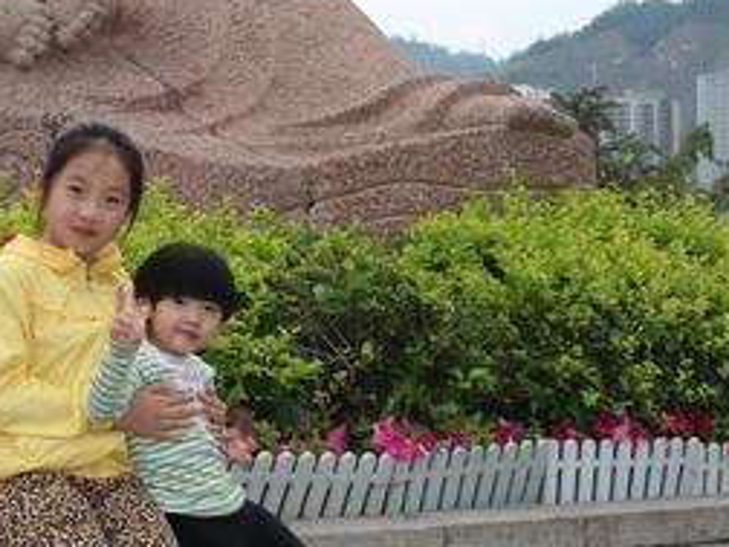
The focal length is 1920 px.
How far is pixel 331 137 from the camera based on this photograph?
692 cm

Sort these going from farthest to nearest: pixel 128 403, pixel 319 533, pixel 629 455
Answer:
pixel 629 455 → pixel 319 533 → pixel 128 403

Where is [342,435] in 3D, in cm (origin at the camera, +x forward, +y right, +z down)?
(443, -5, 37)

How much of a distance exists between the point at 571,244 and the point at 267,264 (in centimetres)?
101

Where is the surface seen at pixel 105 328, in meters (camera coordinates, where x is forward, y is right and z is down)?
(3.47, -0.47, 0.10)

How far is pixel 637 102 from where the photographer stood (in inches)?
1598

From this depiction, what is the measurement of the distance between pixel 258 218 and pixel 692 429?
156 cm

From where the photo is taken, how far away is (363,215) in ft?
21.6

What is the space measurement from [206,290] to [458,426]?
4.30 ft

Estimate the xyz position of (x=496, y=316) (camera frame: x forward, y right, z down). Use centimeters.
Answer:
(493, 34, 11)

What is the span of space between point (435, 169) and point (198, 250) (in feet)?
10.5

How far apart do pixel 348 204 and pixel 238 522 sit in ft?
10.0

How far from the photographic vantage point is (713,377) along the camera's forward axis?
5356 millimetres

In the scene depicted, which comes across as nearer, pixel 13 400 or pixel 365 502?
pixel 13 400

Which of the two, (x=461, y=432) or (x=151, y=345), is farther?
(x=461, y=432)

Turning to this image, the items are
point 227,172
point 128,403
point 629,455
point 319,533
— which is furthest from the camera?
point 227,172

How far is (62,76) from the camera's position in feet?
23.5

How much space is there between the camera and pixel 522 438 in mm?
4811

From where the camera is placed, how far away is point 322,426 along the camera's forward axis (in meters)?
4.55

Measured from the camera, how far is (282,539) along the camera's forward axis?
143 inches

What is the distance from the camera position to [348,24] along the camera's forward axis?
7.50m

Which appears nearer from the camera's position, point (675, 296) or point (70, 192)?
point (70, 192)

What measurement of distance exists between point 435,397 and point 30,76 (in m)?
3.00
